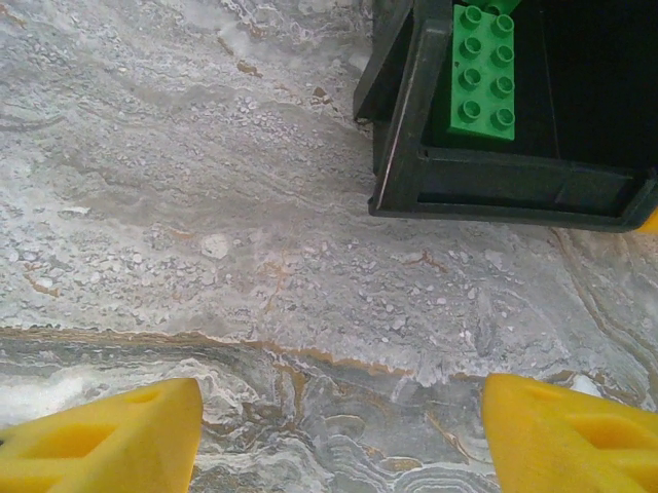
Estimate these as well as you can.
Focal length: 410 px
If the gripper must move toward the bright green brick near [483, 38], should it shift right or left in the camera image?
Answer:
right
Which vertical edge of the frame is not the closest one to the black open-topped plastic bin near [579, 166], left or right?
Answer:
left
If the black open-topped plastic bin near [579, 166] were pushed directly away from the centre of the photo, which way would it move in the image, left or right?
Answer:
right
